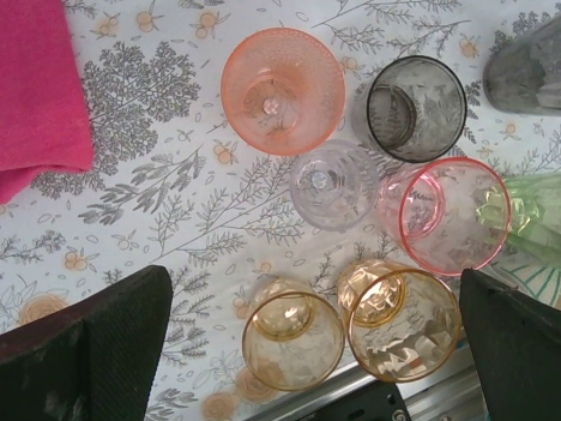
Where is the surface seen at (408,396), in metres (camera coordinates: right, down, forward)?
(0.120, 0.175, 0.431)

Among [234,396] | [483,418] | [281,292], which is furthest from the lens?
[483,418]

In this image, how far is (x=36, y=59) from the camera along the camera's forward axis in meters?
0.345

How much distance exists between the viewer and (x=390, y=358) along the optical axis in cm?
35.4

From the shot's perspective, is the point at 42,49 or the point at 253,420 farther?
the point at 253,420

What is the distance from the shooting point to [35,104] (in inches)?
13.47

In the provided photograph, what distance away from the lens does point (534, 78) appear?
0.324 m

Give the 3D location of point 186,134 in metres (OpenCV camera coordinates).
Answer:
(-0.075, -0.060, 0.381)

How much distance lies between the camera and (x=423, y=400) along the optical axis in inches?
16.99

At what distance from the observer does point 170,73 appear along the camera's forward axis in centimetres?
37.4

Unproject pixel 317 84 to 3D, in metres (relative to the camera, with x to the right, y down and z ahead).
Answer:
(0.026, -0.089, 0.334)

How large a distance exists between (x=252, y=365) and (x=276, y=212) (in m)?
0.126

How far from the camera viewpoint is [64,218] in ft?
1.243

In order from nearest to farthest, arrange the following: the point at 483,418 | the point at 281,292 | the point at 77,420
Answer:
1. the point at 77,420
2. the point at 281,292
3. the point at 483,418

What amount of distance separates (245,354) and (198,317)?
0.276 feet

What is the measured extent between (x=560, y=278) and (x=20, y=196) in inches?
16.50

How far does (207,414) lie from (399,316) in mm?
188

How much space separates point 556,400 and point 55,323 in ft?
0.329

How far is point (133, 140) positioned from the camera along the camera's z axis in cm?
37.8

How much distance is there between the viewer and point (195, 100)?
37.9cm

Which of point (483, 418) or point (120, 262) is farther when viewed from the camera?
point (483, 418)

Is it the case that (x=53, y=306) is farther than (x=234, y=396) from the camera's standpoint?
No

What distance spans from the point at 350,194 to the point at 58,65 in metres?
0.240
